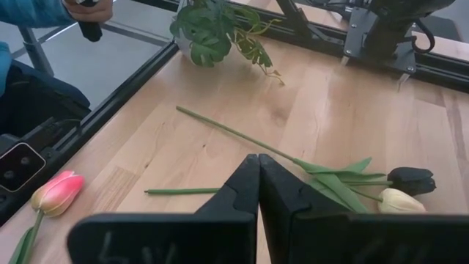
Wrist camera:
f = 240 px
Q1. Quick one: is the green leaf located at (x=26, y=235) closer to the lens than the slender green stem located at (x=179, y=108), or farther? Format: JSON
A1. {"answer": "closer"}

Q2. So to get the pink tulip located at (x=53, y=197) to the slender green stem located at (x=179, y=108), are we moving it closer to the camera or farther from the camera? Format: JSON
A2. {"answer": "farther"}

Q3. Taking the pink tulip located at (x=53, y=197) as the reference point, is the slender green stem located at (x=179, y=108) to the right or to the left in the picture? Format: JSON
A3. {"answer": "right"}

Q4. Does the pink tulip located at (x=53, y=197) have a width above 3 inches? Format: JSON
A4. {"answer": false}

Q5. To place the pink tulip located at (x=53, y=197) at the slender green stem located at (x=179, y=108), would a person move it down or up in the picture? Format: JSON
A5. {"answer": "up"}

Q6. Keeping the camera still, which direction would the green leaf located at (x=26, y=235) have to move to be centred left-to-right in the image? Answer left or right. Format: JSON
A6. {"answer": "right"}

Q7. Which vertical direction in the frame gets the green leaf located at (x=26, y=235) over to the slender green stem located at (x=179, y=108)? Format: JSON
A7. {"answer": "up"}

